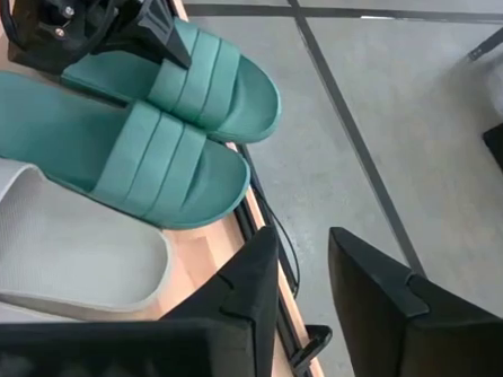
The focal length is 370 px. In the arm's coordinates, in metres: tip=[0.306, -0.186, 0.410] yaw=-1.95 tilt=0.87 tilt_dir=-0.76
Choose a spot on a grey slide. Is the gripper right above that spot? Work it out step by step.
Grey slide: at (24, 244)
Where the gripper would land: (173, 309)
Gap right in the picture ≈ -0.121 m
Gap up in the picture ≈ 0.044 m
Picture right, in the arm's axes = (cos(yaw), sin(yaw)) = (cos(-1.95), sin(-1.95)) = (-0.370, -0.929)
Picture up, in the arm's axes = (-sin(yaw), cos(yaw)) = (0.929, -0.370)
Move = gap right * picture right + gap up * picture up = -0.121 * (-0.370, -0.929) + 0.044 * (0.929, -0.370) = (0.086, 0.096) m
Goal = tip + move = (0.306, -0.186) + (0.086, 0.096) = (0.392, -0.090) m
Distance to move = sqrt(0.086^2 + 0.096^2) = 0.129 m
Lined up (within 0.02 m)? 0.129 >= 0.02, so no
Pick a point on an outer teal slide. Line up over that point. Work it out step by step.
Outer teal slide: at (134, 158)
Where the gripper would land: (173, 309)
Gap right in the picture ≈ -0.051 m
Gap up in the picture ≈ 0.120 m
Picture right, in the arm's axes = (cos(yaw), sin(yaw)) = (cos(-1.95), sin(-1.95)) = (-0.370, -0.929)
Picture up, in the arm's axes = (-sin(yaw), cos(yaw)) = (0.929, -0.370)
Move = gap right * picture right + gap up * picture up = -0.051 * (-0.370, -0.929) + 0.120 * (0.929, -0.370) = (0.130, 0.003) m
Goal = tip + move = (0.306, -0.186) + (0.130, 0.003) = (0.436, -0.183) m
Distance to move = sqrt(0.130^2 + 0.003^2) = 0.130 m
Lined up already (within 0.02 m)? 0.130 >= 0.02, so no
